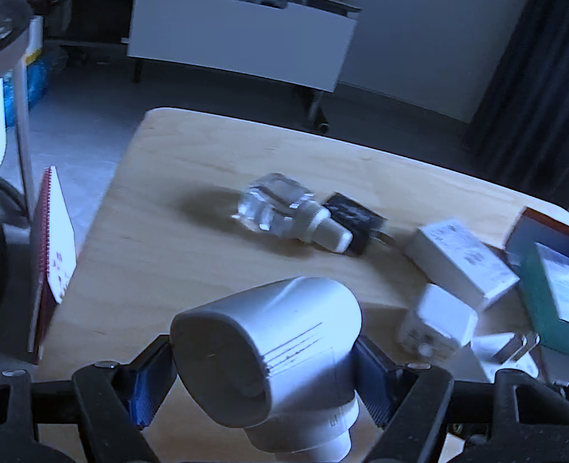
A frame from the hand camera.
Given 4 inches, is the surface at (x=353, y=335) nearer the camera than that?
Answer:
no
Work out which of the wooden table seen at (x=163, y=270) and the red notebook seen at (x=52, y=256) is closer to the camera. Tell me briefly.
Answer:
The nearer one is the wooden table.
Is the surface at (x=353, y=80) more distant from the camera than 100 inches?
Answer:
no
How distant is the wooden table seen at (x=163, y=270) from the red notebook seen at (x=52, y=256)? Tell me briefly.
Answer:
Somewhere around 14.9 inches.
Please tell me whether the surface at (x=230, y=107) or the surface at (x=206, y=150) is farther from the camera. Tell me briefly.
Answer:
The surface at (x=230, y=107), by depth.
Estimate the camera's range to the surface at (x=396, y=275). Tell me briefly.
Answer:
11.7 inches from the camera.
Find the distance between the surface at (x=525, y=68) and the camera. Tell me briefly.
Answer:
Its depth is about 51.3 inches.
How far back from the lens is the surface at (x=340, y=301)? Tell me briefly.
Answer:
I'd say 5.6 inches.
